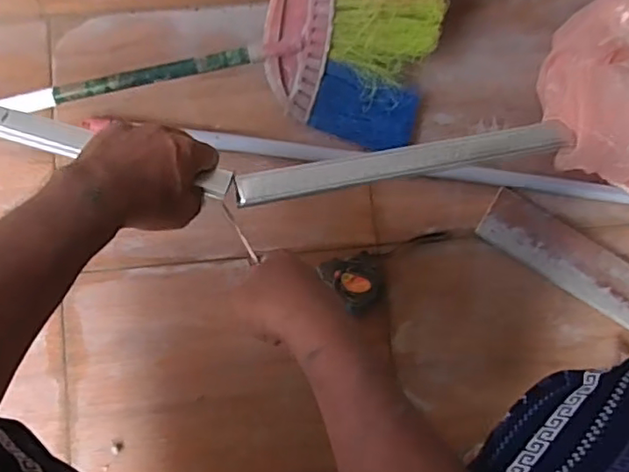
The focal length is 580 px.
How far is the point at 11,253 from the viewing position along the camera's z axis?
345mm

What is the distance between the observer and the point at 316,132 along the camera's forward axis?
0.76 meters

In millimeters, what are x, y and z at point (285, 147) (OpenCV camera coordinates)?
(-39, -111, 767)

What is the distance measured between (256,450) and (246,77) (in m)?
0.46

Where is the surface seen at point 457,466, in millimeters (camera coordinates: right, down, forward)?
(88, 143, 345)

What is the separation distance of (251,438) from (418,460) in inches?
14.99

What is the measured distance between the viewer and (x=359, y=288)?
2.257 ft

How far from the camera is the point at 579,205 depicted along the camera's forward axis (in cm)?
77.8

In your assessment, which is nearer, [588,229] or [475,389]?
[475,389]

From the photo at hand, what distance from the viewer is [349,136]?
2.464ft

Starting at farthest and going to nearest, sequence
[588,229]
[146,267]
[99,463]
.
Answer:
[588,229] → [146,267] → [99,463]

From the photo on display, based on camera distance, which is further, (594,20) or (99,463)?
(594,20)

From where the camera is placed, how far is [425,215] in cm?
74.6

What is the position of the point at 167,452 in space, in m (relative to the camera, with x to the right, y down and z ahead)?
(-0.177, 0.261, 0.663)

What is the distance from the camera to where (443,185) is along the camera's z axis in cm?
74.4

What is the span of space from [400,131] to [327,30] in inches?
5.87

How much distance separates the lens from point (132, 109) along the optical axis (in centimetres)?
75.4

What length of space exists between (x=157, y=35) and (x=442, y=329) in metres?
0.54

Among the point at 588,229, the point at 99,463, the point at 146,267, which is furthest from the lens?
the point at 588,229

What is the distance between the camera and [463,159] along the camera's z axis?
583 mm

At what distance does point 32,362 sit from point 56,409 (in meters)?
0.06

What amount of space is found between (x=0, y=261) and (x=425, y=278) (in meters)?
0.51
